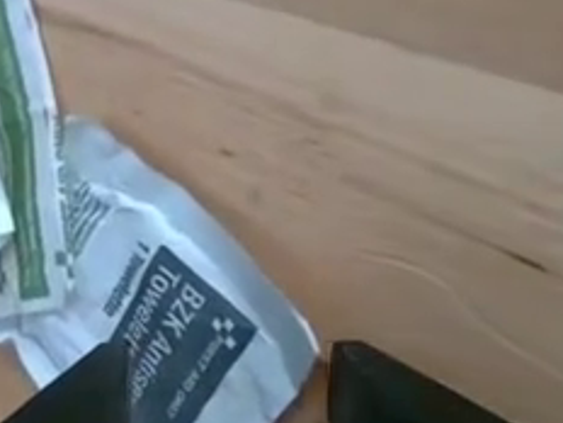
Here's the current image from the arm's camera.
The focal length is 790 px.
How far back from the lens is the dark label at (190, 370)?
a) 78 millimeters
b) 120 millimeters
b
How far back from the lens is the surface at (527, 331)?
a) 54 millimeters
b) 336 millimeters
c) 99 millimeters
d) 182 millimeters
c
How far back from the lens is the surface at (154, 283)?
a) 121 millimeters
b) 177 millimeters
a
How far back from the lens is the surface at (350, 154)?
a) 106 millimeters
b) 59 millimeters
a
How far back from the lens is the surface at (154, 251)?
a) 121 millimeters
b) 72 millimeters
a
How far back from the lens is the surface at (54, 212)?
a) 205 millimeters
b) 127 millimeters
b
